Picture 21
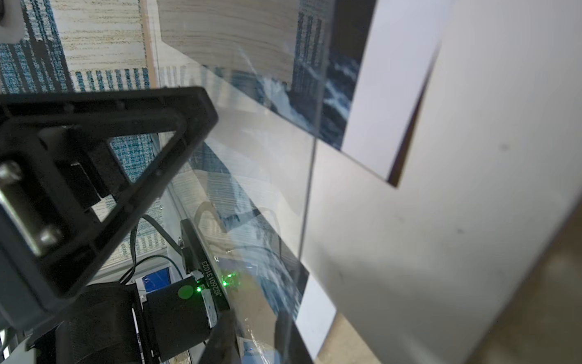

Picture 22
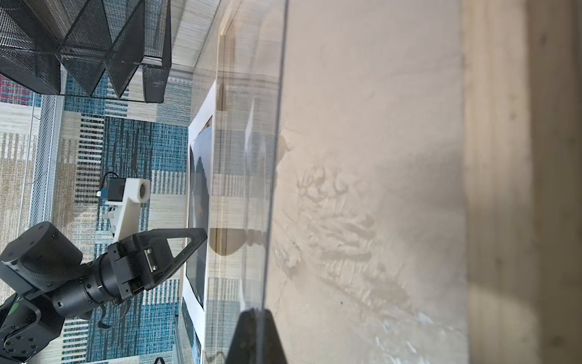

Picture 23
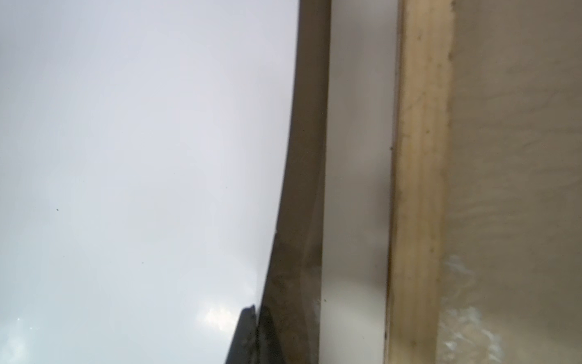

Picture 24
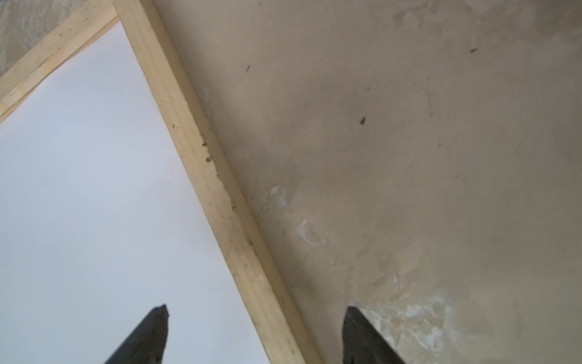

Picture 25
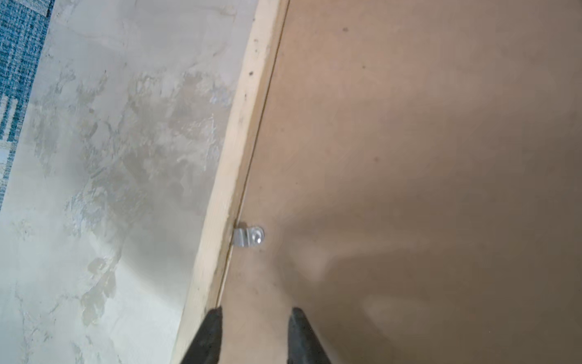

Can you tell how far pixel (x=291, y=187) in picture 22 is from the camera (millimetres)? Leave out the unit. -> 205
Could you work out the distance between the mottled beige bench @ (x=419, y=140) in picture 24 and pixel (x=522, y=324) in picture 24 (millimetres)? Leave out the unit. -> 80
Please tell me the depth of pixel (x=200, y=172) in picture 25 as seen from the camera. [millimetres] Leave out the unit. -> 168
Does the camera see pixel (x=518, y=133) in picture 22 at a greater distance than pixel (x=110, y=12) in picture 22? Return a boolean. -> False
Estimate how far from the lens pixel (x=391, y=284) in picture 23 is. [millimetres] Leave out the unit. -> 109
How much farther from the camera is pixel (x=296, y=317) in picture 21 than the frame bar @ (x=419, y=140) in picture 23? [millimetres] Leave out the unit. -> 33
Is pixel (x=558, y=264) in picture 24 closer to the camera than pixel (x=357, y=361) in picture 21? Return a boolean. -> False
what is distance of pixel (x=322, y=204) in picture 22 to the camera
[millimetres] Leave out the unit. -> 169
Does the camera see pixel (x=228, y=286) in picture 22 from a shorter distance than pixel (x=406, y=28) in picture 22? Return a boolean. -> False
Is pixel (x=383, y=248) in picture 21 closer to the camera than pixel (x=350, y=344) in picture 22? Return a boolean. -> True
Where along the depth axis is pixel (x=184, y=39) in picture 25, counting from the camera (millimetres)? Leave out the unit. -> 191
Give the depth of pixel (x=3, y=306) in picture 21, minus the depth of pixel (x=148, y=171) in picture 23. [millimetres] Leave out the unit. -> -38
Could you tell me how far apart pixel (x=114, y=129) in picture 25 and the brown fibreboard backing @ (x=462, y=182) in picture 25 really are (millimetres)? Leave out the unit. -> 251
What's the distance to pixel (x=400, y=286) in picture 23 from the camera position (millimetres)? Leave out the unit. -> 107
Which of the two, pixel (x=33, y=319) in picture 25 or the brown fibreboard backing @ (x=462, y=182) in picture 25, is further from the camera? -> pixel (x=33, y=319) in picture 25
